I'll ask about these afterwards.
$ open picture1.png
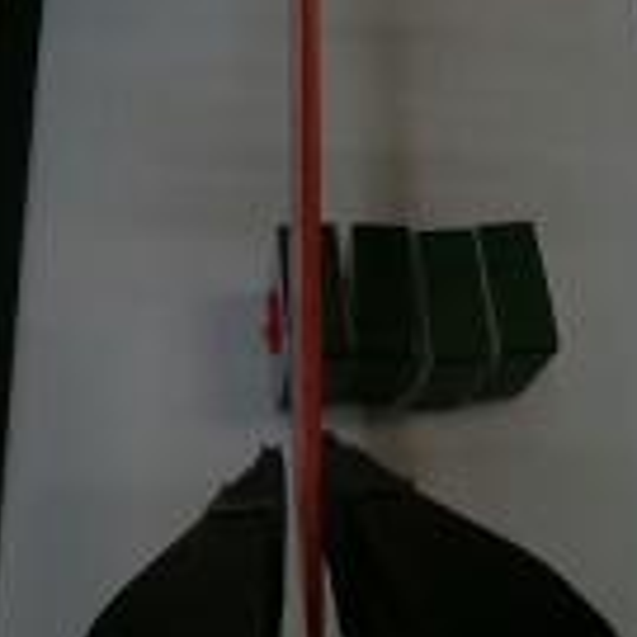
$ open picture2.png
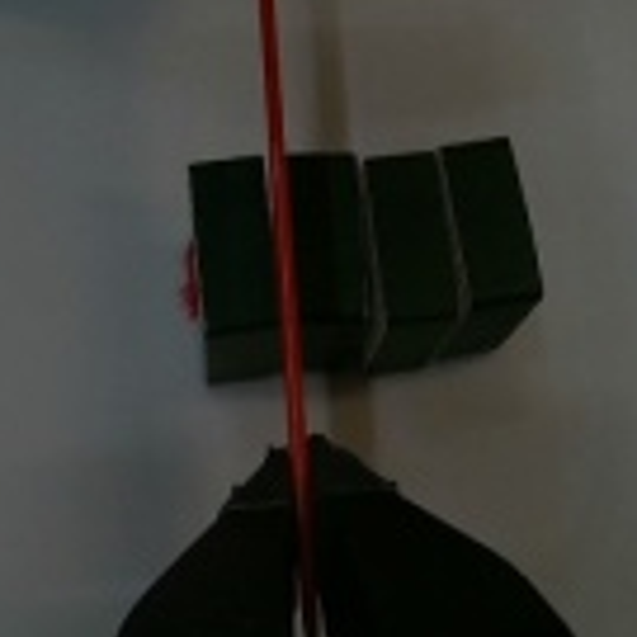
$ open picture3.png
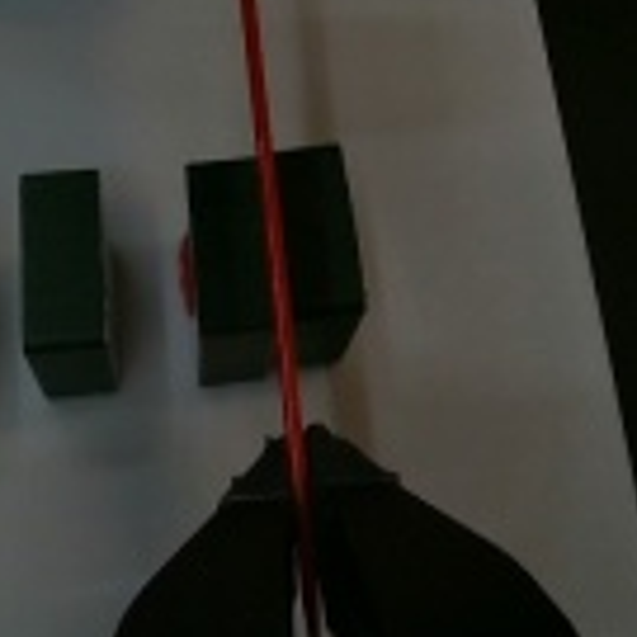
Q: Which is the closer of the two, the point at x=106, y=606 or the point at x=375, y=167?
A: point at x=106, y=606
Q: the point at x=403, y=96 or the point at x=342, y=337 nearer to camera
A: point at x=342, y=337
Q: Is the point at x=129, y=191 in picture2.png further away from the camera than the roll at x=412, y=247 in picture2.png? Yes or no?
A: Yes.
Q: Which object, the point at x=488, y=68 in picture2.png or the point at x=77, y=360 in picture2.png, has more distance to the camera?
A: point at x=488, y=68 in picture2.png
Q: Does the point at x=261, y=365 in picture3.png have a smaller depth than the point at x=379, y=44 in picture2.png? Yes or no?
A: Yes.
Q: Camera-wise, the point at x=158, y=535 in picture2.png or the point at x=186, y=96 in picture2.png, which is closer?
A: point at x=158, y=535 in picture2.png
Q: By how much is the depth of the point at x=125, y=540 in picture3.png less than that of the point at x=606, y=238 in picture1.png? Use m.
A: 0.103
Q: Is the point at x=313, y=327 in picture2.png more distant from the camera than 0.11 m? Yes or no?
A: Yes.
